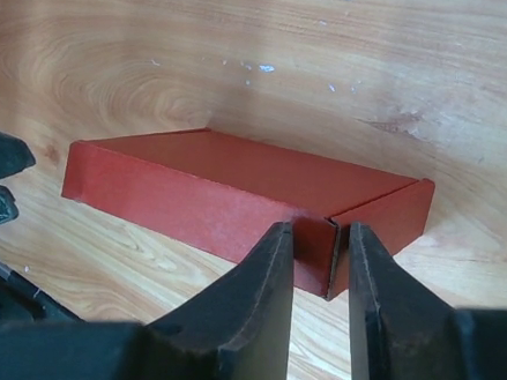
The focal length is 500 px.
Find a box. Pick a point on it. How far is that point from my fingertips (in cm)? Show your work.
Where the fingertips would meet: at (299, 238), depth ≈ 14.9 cm
Box: at (203, 184), depth ≈ 16.6 cm
Ahead = object depth - fingertip depth = 16.6 - 14.9 = 1.7 cm
Right of the fingertips ≈ -3.3 cm
Down from the fingertips ≈ -1.6 cm
Distance = √(ahead² + right² + down²) = √(1.7² + (-3.3)² + (-1.6)²) = 4.0 cm
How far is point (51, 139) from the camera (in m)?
0.347
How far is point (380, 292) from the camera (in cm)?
9.1
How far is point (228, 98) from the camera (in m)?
0.259
